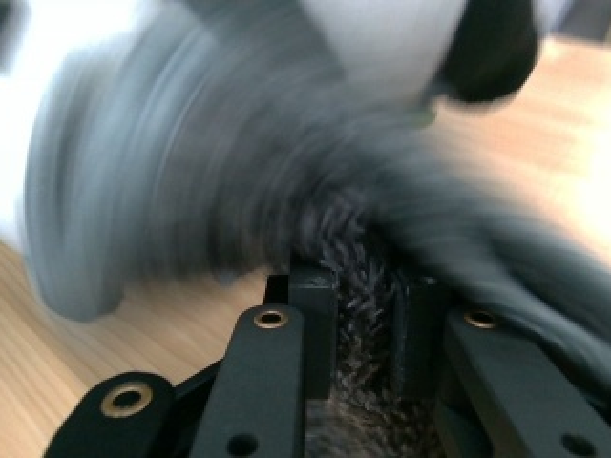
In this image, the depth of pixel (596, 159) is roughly 9 in.
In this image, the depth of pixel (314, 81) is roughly 3 in.
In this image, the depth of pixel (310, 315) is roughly 3 in.
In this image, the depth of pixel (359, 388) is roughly 3 in.
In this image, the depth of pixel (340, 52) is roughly 3 in.
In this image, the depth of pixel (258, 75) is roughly 3 in.
